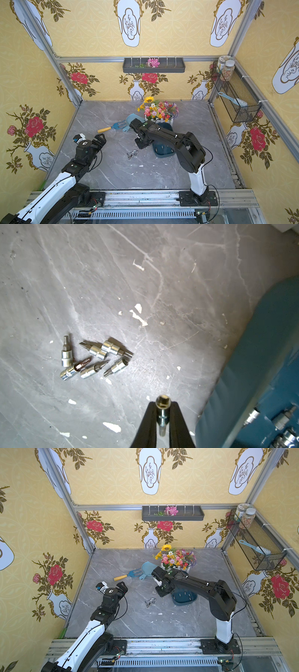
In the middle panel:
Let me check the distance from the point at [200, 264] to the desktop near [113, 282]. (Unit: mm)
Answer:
92 mm
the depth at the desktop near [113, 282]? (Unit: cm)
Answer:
13.8 cm
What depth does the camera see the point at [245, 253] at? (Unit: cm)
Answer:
11.7 cm
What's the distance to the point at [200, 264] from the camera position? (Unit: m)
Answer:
0.124 m
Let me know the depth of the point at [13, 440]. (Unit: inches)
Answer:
8.1 in
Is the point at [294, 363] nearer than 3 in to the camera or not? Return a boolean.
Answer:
False
